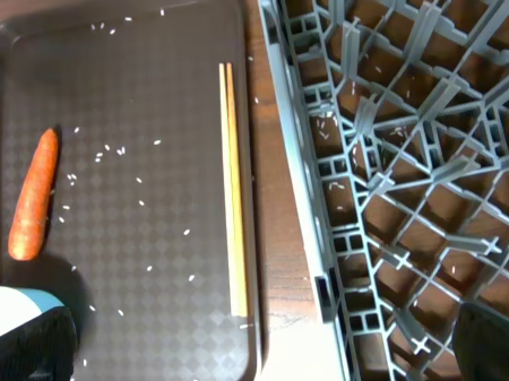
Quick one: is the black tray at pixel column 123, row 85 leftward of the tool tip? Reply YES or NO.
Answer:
YES.
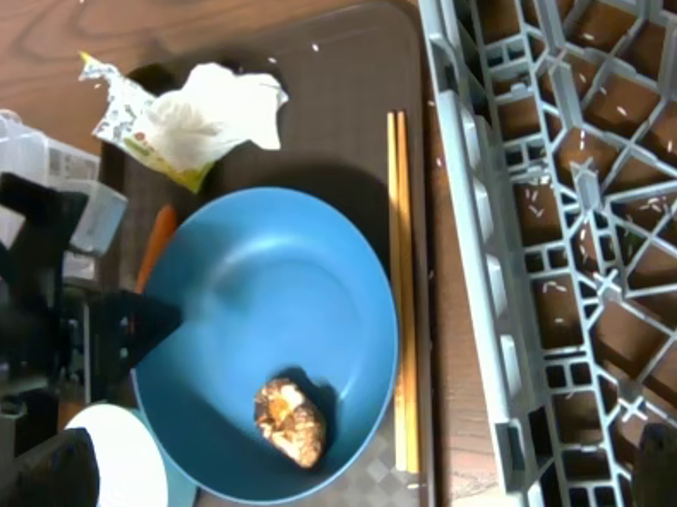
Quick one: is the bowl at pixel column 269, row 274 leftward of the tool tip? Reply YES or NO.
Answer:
YES.
